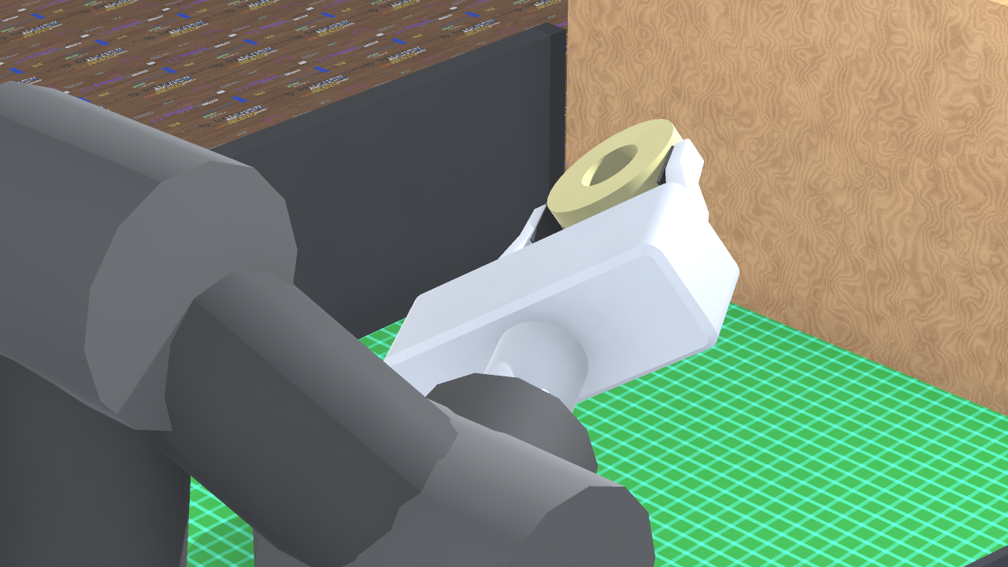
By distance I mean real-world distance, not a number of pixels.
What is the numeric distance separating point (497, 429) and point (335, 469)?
7.9 centimetres

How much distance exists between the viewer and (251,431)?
950 mm

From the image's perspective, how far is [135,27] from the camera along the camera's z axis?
4406mm

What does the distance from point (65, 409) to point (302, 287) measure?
2.572 ft

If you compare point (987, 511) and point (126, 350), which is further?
point (987, 511)

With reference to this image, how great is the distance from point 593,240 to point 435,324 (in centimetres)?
8.4

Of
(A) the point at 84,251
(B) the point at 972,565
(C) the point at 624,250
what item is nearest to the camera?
(A) the point at 84,251

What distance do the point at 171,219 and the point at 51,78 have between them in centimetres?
334.7

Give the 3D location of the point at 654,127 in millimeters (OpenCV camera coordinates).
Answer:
(73, -75, 1239)

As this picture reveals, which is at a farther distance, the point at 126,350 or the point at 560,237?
the point at 560,237

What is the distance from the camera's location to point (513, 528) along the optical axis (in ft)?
3.059

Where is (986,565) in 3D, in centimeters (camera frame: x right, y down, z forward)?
(27.5, 16.1, 146.3)

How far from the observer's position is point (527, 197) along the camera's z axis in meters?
1.888

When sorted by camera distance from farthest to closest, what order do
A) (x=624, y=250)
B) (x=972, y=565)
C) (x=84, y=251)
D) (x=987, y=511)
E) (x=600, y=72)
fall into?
(x=600, y=72) → (x=987, y=511) → (x=972, y=565) → (x=624, y=250) → (x=84, y=251)

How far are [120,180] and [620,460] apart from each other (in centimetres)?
73.5

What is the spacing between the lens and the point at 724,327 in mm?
1771

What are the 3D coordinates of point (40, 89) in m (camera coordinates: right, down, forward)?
(-0.180, -0.076, 0.999)

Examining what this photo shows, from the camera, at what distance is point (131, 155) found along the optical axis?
93.5cm

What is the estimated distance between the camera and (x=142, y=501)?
98.4cm

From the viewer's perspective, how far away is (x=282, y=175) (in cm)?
169.4

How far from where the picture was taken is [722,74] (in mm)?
1739

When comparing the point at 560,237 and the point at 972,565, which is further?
the point at 972,565

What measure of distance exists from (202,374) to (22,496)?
0.306 ft
